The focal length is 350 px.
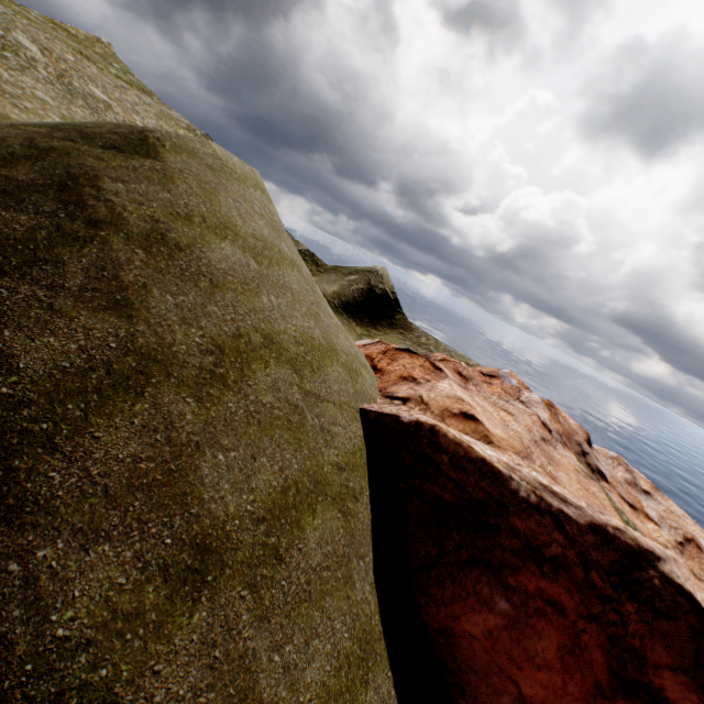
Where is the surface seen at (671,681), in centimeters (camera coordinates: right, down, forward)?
(852, 878, 938)

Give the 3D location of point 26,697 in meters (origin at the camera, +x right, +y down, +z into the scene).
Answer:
(-4.01, 4.27, 4.34)

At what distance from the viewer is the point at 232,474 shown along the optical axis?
23.1 ft

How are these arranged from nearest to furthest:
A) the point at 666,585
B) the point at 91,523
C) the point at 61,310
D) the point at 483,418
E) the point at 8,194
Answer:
the point at 91,523 < the point at 61,310 < the point at 8,194 < the point at 666,585 < the point at 483,418

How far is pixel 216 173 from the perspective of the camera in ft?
36.5

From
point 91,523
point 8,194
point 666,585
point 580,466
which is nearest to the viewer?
point 91,523

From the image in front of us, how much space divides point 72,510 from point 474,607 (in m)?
10.3

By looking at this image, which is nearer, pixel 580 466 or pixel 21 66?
pixel 580 466

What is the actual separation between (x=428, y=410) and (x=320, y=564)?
21.6 ft

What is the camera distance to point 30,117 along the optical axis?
19.4m

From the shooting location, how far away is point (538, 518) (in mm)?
10539

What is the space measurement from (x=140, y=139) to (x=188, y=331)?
656 centimetres

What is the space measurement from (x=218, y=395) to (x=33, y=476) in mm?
3090

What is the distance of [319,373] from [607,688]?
38.1 ft

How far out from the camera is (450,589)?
33.5 feet

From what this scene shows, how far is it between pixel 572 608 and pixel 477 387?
391 inches

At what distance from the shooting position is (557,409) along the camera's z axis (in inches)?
1054

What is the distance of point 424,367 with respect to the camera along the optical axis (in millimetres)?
16469

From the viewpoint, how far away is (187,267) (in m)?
8.28

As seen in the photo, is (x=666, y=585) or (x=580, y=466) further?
(x=580, y=466)

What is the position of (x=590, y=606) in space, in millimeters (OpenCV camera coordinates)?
(6829, 7302, 10094)

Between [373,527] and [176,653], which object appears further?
[373,527]

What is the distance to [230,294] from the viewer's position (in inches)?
346
